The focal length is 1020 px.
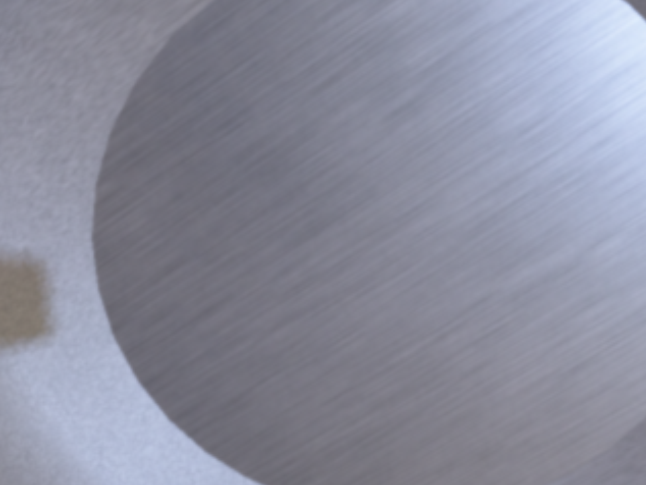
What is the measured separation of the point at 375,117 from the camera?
200mm

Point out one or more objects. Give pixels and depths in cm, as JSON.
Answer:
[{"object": "plate", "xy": [400, 194], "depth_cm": 20.6}]

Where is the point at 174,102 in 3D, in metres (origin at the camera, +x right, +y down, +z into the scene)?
(-0.028, -0.026, 0.200)

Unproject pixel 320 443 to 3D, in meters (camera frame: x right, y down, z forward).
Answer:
(0.000, 0.046, 0.231)

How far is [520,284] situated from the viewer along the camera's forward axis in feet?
0.701

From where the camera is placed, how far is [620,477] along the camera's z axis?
0.757 feet

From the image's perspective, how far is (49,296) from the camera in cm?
21.4

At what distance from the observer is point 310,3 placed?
0.627ft

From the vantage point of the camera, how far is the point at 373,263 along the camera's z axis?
0.212m

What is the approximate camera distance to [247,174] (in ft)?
0.673

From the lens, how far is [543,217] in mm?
207
